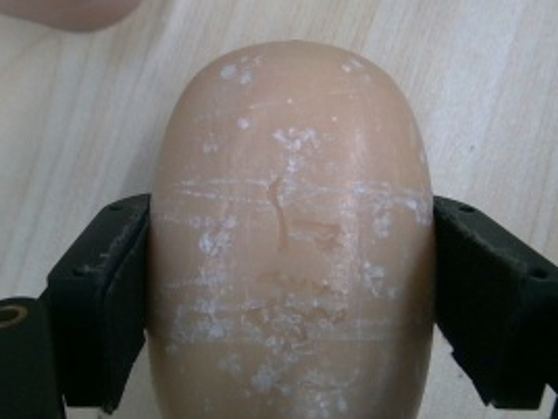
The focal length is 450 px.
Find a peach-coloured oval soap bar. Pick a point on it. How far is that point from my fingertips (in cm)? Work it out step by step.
Where the fingertips would meet: at (284, 228), depth ≈ 11.4 cm
Peach-coloured oval soap bar: at (292, 247), depth ≈ 7.3 cm
Forward = object depth − fingertip depth = 7.3 − 11.4 = -4.1 cm
Right of the fingertips ≈ -0.2 cm
Down from the fingertips ≈ 0.0 cm
Distance = √(forward² + right² + down²) = √((-4.1)² + (-0.2)² + 0.0²) = 4.1 cm
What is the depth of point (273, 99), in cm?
7.9
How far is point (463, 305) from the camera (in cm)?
8.0
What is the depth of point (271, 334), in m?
0.071
